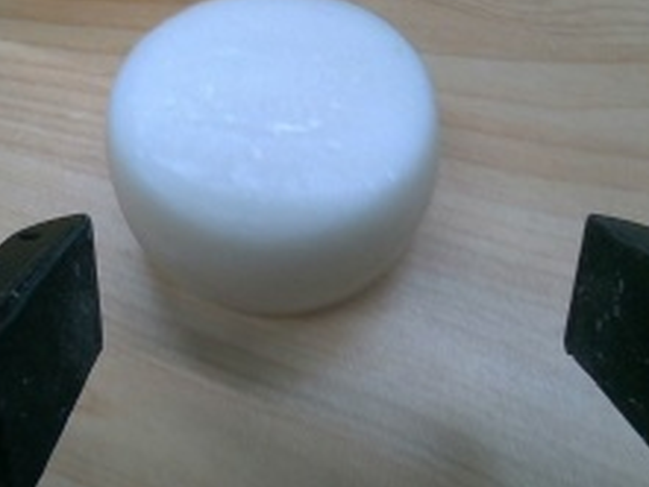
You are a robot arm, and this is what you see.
Depth difference? the surface at <160, 444> vs. the surface at <30, 321>. In cm, please.
I'd say 5.0 centimetres.
For this image, determine the depth of the surface at <559, 359>. In cm, please.
Somewhere near 13.5 centimetres.
Looking at this photo, what's the depth of the surface at <110, 335> in cm?
13.1 centimetres or so.
Between the surface at <615, 36> and the surface at <124, 4>, how far is it in cm?
I get 13.9 centimetres.
